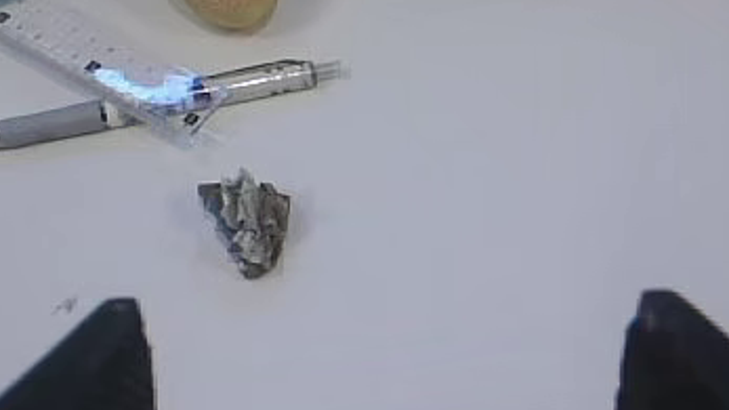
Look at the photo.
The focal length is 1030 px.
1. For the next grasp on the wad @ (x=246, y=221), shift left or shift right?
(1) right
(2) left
2
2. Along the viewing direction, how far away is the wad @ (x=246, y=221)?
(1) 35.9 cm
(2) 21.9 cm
1
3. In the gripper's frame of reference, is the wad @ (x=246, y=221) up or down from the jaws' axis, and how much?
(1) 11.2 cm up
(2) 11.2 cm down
2
